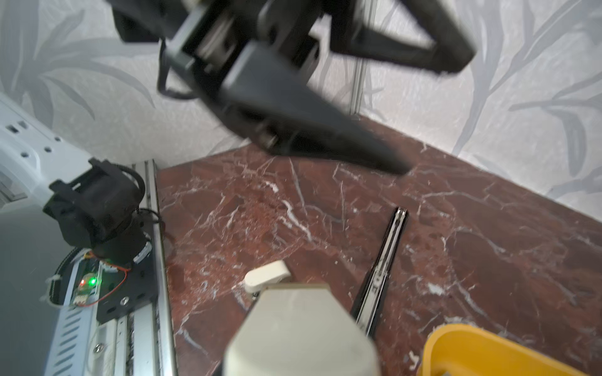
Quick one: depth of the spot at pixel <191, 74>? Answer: Somewhere near 8.0 centimetres.
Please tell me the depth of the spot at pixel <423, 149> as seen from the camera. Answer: I'd say 59.6 centimetres.
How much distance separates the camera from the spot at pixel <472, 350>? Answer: Roughly 21.6 centimetres.
